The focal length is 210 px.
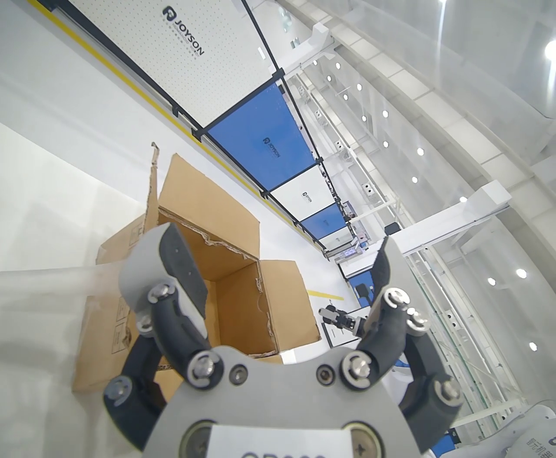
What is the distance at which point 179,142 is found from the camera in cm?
191.8

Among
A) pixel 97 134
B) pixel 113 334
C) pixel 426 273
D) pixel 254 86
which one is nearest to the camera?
pixel 113 334

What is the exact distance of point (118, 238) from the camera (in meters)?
0.344

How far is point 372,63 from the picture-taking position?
17.139 feet

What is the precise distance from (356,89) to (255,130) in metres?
5.574

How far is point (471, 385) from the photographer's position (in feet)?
16.806

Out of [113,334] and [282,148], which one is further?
[282,148]

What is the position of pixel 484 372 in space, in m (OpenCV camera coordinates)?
(5.368, 3.823, 4.930)

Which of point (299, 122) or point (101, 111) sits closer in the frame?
point (101, 111)

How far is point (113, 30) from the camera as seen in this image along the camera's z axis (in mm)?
1387

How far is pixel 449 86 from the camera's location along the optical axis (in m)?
4.278

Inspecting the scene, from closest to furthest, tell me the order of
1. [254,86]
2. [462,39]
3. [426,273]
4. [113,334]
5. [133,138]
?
[113,334] → [133,138] → [254,86] → [462,39] → [426,273]

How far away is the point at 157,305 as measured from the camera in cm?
7.5

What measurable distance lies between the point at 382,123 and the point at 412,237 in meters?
3.542

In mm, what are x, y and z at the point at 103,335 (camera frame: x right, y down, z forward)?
(-232, 139, 255)

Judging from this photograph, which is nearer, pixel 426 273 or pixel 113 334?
pixel 113 334

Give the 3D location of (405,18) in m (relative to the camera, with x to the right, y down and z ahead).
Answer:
(2.705, -4.648, 4.114)

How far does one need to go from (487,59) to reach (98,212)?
5989 mm

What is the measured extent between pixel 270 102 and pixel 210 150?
0.872 meters

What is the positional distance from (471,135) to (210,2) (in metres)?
5.603

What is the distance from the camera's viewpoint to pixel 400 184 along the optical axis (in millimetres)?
6316

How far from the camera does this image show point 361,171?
6.725 meters

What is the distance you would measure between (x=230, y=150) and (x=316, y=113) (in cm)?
522.2
